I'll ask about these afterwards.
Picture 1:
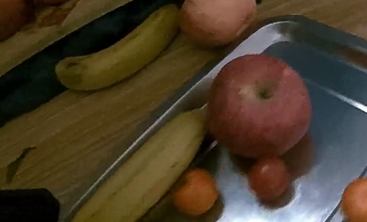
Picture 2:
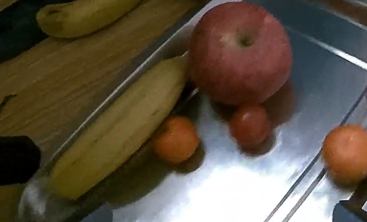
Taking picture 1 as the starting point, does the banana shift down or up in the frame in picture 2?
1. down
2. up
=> 2. up
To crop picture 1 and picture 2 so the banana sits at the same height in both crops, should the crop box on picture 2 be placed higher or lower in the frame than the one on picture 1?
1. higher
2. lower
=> 1. higher
